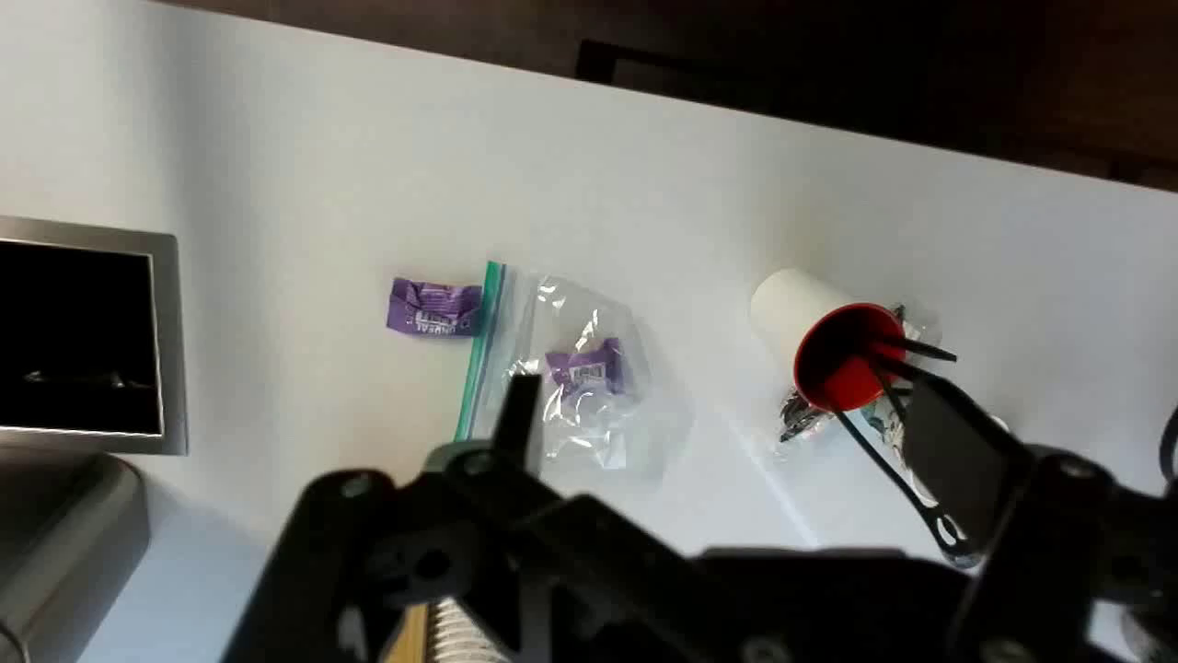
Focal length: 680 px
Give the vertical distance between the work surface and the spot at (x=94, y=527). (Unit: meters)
about 0.065m
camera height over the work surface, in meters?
about 0.515m
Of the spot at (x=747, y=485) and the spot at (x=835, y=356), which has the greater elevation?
the spot at (x=835, y=356)
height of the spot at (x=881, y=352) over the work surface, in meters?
about 0.077m
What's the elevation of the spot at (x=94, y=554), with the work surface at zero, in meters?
about 0.077m
